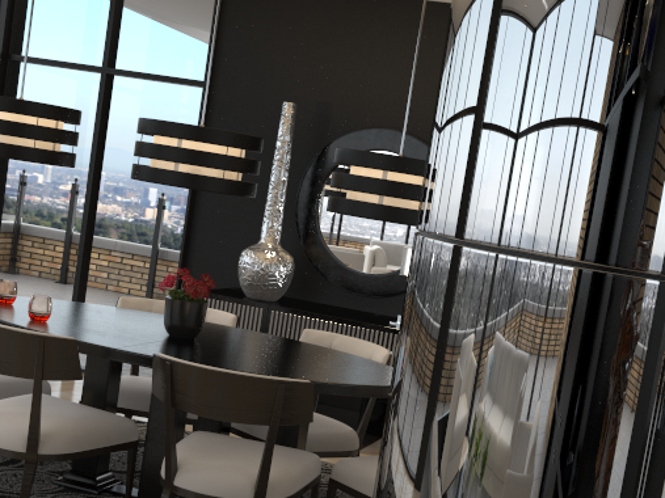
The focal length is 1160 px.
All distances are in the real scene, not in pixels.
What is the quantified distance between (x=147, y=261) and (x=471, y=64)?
664 centimetres

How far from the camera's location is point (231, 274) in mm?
7646

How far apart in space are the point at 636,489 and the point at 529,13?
0.53m

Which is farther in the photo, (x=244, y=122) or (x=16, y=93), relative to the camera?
(x=16, y=93)

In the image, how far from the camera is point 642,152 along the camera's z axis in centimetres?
120

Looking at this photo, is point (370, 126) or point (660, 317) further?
point (370, 126)

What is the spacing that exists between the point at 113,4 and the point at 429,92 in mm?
2222

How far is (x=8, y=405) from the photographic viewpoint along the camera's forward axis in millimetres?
4776

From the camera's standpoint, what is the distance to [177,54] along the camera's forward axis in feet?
25.4

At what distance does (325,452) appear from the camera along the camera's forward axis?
5208mm

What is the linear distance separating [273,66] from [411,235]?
1421 millimetres

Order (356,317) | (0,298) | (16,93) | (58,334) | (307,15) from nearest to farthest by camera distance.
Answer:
1. (58,334)
2. (0,298)
3. (356,317)
4. (307,15)
5. (16,93)

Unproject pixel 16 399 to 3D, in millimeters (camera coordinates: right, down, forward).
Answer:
(-1316, 630, 4889)

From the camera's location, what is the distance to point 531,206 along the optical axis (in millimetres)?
1242

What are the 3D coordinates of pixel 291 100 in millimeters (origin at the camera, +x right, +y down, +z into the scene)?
(-255, -947, 7506)

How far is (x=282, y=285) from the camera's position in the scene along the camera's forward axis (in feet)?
23.2

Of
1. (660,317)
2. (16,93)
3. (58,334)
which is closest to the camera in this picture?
(660,317)

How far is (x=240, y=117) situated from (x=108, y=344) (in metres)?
3.26

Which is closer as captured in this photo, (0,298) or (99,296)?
(0,298)

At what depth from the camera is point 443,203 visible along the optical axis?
137cm

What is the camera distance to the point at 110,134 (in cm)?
791

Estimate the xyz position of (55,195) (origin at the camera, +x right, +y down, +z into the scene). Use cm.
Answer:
(-188, -35, 805)

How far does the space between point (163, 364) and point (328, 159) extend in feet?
10.8
